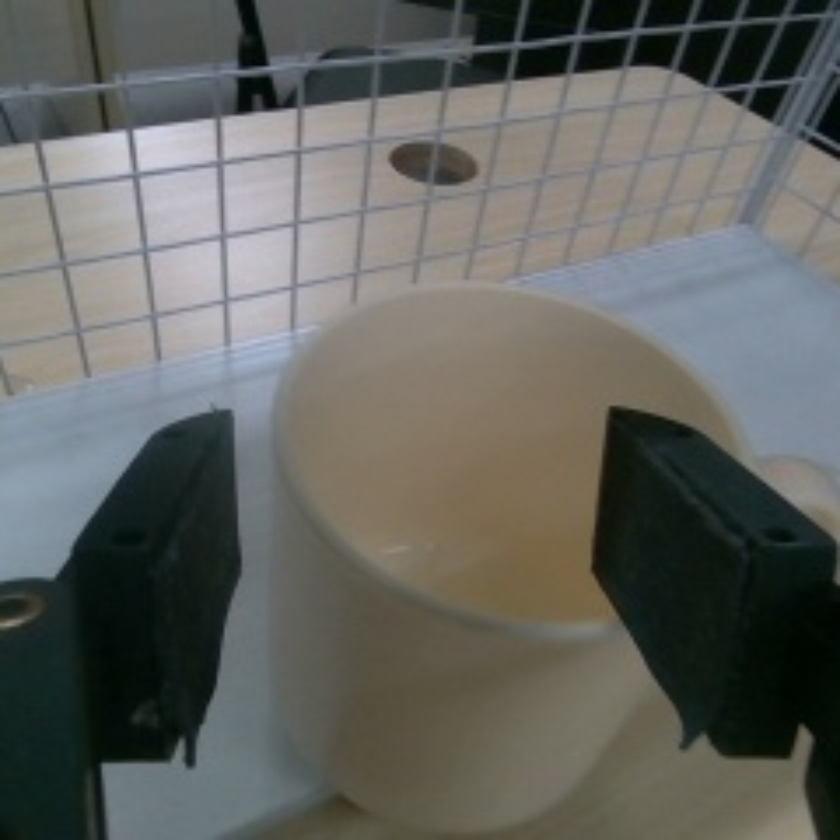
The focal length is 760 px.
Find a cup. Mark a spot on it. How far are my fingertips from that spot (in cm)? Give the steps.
Where the fingertips would meet: at (411, 470), depth ≈ 11.4 cm
Cup: at (463, 561), depth ≈ 20.4 cm
Forward = object depth − fingertip depth = 20.4 − 11.4 = 9.0 cm
Right of the fingertips ≈ 2.2 cm
Down from the fingertips ≈ 3.0 cm
Straight-line distance = √(forward² + right² + down²) = √(9.0² + 2.2² + 3.0²) = 9.7 cm
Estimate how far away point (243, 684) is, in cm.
18.9
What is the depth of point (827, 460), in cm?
25.8
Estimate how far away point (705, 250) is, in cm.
34.6
